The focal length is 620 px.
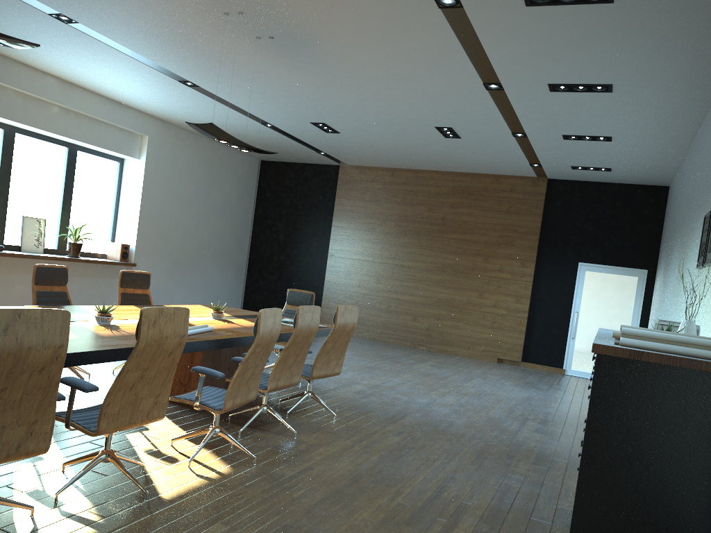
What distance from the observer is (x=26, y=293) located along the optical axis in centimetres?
934

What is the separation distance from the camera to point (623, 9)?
4701 millimetres

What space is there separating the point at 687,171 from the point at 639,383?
229 inches

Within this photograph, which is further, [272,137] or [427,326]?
[427,326]

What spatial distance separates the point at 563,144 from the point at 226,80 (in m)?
4.93

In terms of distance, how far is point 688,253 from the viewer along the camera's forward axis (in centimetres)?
665

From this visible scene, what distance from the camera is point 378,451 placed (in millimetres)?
5107

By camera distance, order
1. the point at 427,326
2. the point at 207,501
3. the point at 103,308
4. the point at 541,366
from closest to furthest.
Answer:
the point at 207,501 < the point at 103,308 < the point at 541,366 < the point at 427,326

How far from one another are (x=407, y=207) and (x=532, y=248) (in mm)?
2726

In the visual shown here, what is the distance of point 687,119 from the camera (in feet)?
23.5

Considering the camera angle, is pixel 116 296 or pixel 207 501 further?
pixel 116 296

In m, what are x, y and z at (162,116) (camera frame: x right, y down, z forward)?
(-3.44, -3.18, 10.99)

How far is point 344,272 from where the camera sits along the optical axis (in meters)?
13.5

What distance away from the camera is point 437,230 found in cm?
1270

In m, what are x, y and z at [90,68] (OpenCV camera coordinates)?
(-3.61, -3.09, 8.39)

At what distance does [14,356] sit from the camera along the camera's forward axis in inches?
104

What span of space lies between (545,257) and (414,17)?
7.52 metres

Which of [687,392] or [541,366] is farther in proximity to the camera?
[541,366]

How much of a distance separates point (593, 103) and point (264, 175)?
883 cm

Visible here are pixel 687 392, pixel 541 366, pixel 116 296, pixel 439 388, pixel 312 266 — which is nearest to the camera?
pixel 687 392

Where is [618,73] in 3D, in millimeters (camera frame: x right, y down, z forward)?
(2571, -2170, 6018)

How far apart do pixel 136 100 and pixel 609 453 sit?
29.8 feet

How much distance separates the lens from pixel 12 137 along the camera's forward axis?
9163 millimetres
